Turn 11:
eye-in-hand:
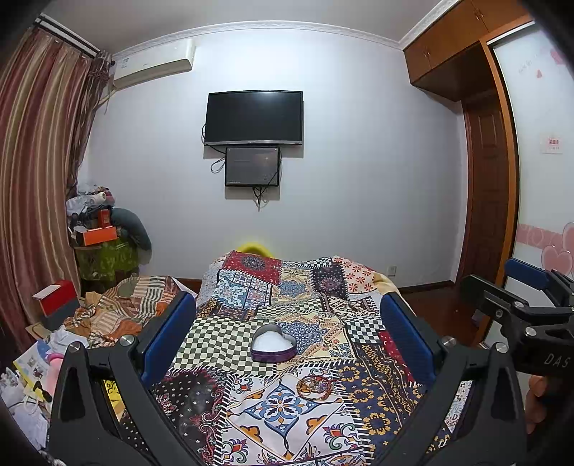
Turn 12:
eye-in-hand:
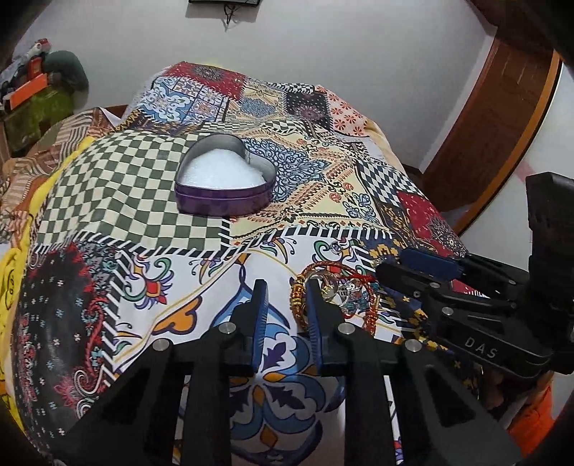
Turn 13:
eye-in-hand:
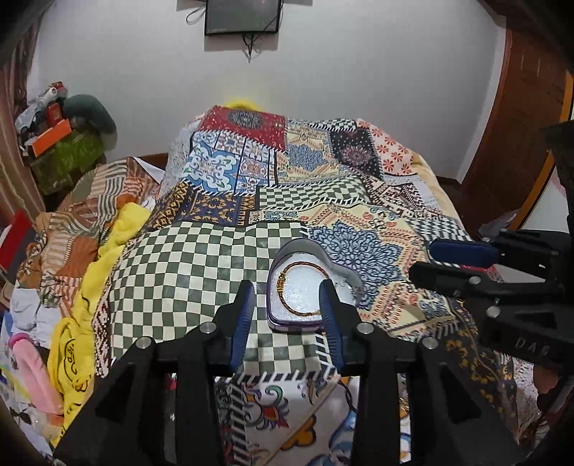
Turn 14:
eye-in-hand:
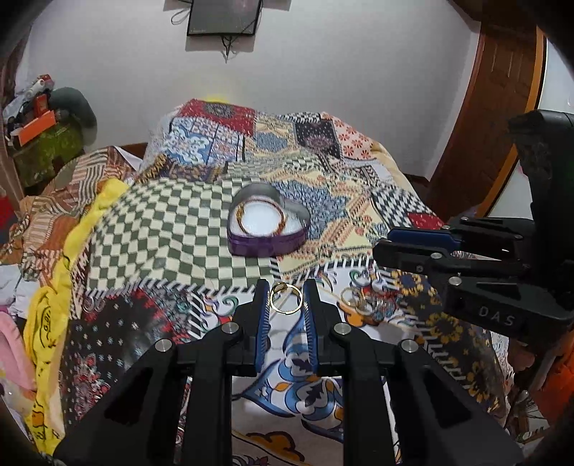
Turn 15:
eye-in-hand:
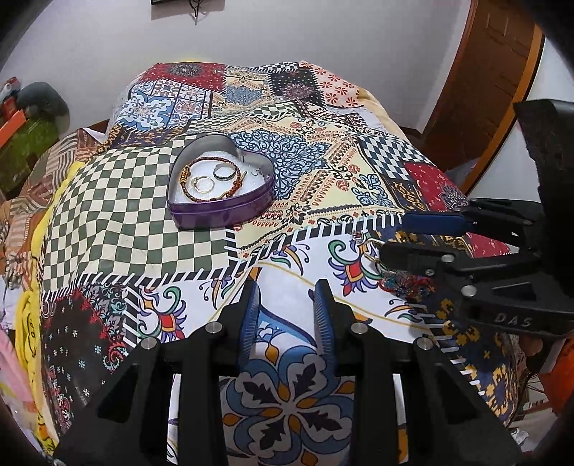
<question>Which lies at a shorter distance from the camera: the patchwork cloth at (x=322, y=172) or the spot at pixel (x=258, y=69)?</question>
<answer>the patchwork cloth at (x=322, y=172)</answer>
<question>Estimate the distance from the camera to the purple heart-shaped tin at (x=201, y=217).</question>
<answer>approximately 17.5 cm</answer>
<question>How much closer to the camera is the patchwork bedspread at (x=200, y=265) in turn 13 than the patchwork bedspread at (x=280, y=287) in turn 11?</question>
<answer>63.5 cm</answer>
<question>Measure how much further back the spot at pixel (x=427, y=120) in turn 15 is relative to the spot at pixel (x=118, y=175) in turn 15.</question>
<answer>approximately 146.8 cm</answer>
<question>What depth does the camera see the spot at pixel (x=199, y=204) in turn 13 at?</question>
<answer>approximately 34.7 cm</answer>
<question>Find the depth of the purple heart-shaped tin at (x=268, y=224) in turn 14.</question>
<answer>approximately 25.7 cm</answer>
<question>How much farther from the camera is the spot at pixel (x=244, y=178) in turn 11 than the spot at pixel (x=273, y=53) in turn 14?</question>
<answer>50.2 cm</answer>
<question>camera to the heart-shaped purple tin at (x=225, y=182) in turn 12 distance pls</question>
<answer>approximately 20.3 cm</answer>
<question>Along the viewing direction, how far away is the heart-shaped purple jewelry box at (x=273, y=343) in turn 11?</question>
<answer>approximately 43.9 cm</answer>
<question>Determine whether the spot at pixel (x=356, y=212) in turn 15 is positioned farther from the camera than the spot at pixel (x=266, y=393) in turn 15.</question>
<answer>yep</answer>
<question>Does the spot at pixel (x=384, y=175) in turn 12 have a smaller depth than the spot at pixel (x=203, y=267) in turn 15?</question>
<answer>nope</answer>
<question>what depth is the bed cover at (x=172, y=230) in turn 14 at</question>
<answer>approximately 24.1 cm</answer>
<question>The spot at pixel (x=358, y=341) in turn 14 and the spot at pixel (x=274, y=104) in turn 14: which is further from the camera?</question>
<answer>the spot at pixel (x=274, y=104) in turn 14</answer>
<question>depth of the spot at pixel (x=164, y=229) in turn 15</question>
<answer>approximately 17.7 cm</answer>
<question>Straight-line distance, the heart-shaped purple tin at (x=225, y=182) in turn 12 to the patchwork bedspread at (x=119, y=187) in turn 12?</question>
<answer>approximately 11.7 cm</answer>
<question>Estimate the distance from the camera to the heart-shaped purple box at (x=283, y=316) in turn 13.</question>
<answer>approximately 19.3 cm</answer>
